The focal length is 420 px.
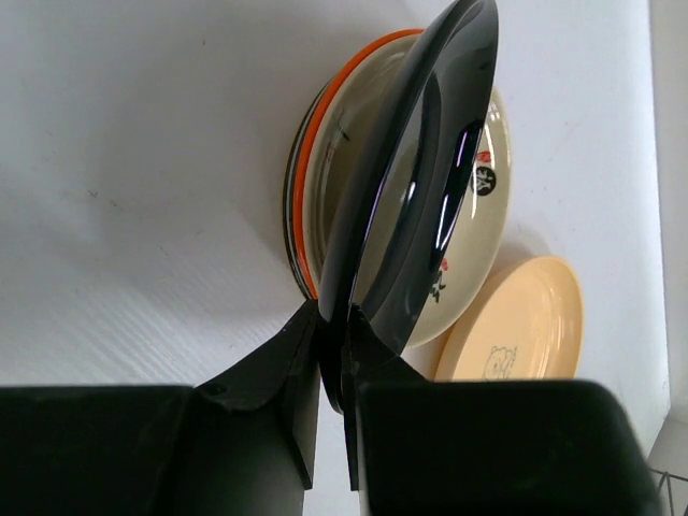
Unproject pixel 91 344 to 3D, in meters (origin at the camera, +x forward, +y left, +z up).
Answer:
(0.156, 0.095, -0.030)

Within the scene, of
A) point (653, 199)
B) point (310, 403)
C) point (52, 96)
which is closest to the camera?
point (310, 403)

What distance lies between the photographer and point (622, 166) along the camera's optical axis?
43.4 cm

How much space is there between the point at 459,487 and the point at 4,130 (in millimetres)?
162

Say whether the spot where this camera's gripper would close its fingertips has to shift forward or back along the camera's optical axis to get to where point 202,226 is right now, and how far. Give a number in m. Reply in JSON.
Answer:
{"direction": "forward", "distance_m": 0.024}

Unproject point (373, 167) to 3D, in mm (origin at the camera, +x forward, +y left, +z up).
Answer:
(102, -6, 23)

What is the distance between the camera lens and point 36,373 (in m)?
0.15

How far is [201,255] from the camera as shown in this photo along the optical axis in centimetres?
17.6

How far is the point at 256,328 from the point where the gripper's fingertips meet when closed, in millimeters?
63

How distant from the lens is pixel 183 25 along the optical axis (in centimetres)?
15.5

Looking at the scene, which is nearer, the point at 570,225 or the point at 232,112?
the point at 232,112

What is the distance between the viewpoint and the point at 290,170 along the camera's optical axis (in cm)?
17.1

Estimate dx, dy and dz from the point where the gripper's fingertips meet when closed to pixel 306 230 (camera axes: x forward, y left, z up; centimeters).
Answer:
(1.7, 1.0, 2.9)

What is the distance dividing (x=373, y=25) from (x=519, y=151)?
0.16 metres

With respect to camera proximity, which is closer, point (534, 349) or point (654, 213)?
point (534, 349)

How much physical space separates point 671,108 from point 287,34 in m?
0.46

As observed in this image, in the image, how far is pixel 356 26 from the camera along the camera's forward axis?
0.660ft

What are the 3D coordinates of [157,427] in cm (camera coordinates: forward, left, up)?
(3.2, 1.5, -1.3)

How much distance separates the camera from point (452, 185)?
0.20m

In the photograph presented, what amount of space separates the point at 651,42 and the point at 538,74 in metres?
0.21

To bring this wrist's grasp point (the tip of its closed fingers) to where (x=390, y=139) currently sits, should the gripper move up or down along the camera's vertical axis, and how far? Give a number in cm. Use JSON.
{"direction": "up", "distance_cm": 4.7}

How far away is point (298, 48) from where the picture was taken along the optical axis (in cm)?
18.5

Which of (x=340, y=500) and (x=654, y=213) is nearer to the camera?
(x=340, y=500)

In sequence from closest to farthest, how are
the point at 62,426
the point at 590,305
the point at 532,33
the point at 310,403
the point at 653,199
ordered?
1. the point at 62,426
2. the point at 310,403
3. the point at 532,33
4. the point at 590,305
5. the point at 653,199

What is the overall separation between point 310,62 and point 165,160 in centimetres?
8.0

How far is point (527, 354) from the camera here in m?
0.37

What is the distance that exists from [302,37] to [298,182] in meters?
0.07
